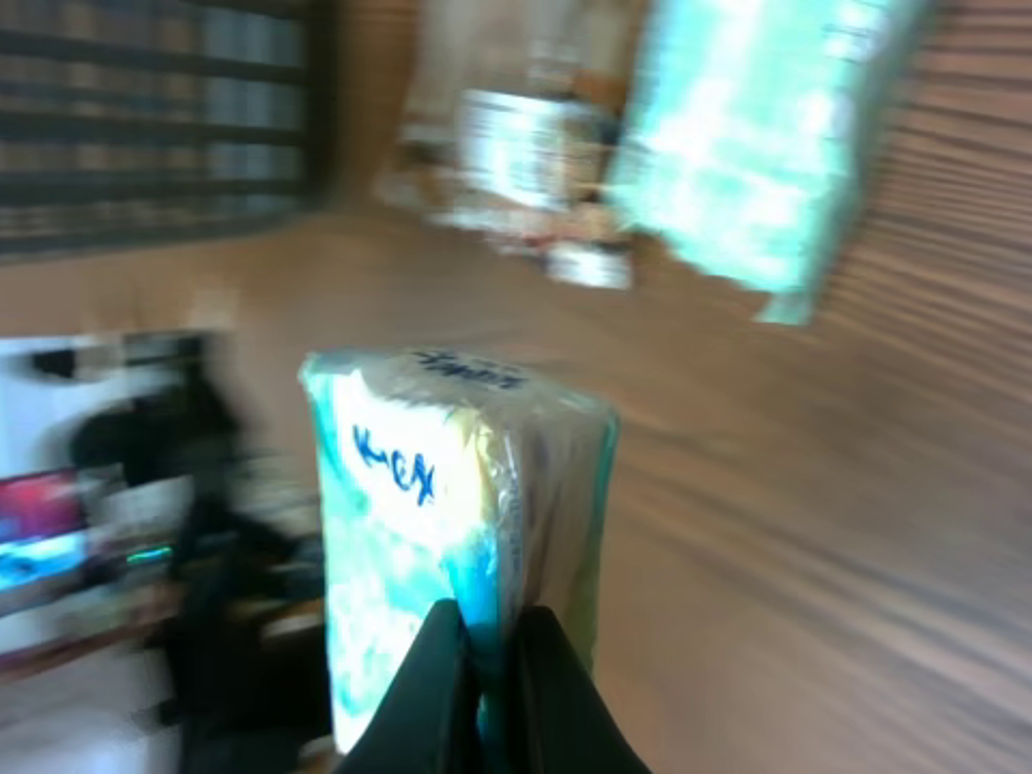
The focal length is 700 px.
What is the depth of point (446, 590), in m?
0.089
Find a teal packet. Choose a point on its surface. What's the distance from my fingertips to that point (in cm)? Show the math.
Where the fingertips would meet: at (515, 640), depth ≈ 9.5 cm
Teal packet: at (768, 76), depth ≈ 18.3 cm
Ahead = object depth - fingertip depth = 18.3 - 9.5 = 8.8 cm
Right of the fingertips ≈ 6.7 cm
Down from the fingertips ≈ -11.6 cm
Distance = sqrt(ahead^2 + right^2 + down^2) = sqrt(8.8^2 + 6.7^2 + (-11.6)^2) = 16.0 cm
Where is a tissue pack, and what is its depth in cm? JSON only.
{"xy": [463, 443], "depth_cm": 8.1}
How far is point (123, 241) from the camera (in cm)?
40.9
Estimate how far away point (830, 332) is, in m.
0.203
